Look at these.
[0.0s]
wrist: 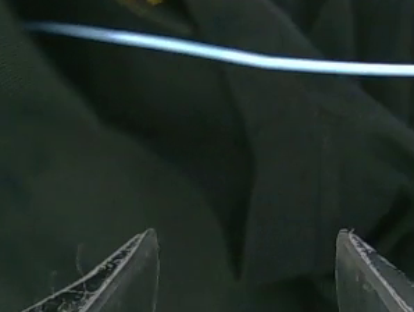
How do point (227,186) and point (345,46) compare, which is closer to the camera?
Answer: point (227,186)
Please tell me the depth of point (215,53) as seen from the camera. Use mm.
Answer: 182
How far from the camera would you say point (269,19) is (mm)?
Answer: 183
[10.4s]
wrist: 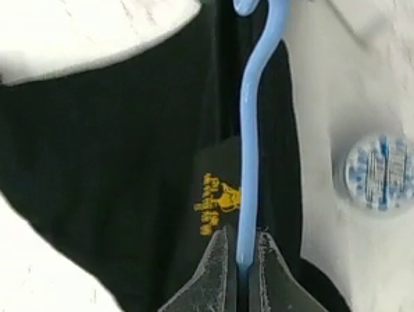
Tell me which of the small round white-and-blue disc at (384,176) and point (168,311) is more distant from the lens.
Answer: small round white-and-blue disc at (384,176)
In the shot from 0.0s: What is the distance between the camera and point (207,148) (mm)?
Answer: 201
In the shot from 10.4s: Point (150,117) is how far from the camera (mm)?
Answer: 505
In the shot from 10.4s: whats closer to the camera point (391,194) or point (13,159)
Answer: point (391,194)
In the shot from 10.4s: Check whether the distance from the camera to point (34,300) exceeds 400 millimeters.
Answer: Yes.
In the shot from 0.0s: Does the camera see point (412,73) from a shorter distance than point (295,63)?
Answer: No.
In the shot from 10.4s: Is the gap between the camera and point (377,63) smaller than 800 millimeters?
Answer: Yes.
